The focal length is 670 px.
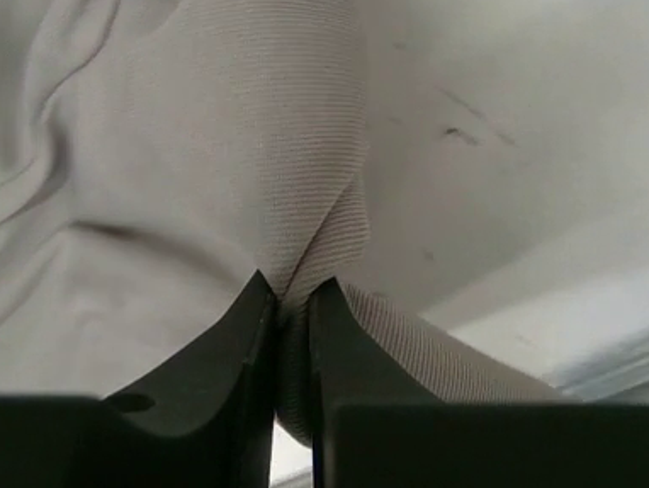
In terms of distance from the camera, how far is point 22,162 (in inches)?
10.06

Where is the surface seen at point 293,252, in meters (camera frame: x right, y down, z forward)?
(-0.007, 0.002, 0.140)

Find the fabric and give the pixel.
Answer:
[289,136]

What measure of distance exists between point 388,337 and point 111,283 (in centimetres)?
17.7

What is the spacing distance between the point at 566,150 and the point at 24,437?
0.24 metres

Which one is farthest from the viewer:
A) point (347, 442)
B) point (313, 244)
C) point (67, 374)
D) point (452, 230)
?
point (67, 374)

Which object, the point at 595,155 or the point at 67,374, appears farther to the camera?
the point at 67,374

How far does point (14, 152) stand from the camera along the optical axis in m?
0.26

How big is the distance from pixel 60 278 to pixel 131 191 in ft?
0.18

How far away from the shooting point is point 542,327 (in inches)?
11.62

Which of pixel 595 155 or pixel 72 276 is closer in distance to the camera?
pixel 595 155

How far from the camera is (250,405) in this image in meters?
0.07

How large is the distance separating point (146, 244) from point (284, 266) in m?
0.14

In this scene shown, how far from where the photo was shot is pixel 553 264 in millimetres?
276

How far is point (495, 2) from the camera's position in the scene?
21.8 cm

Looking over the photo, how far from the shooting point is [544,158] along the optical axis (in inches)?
9.81

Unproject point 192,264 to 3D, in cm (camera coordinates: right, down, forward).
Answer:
(-5.2, 0.8, 26.5)

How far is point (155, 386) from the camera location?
8.1cm
